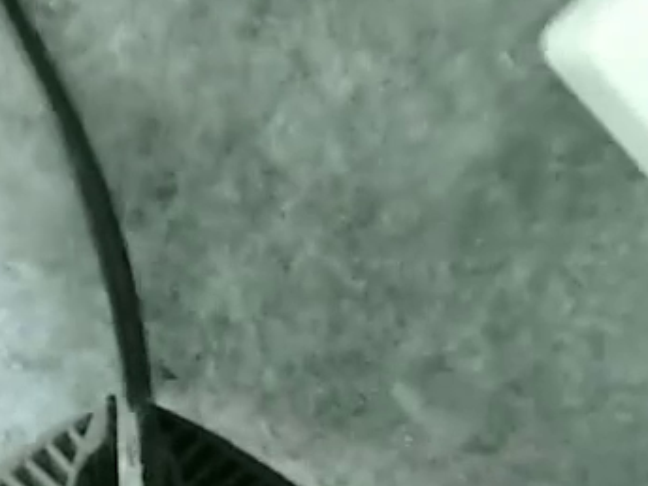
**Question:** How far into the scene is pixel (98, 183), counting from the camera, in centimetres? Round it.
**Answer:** Around 12 centimetres

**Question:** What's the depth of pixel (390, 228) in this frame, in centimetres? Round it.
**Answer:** Around 12 centimetres

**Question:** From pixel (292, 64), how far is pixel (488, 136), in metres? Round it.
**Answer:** Around 0.03 metres

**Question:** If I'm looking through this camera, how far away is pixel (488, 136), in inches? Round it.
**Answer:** Around 5 inches

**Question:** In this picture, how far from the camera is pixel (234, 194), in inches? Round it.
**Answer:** Around 5 inches

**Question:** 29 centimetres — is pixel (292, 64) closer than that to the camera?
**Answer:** Yep

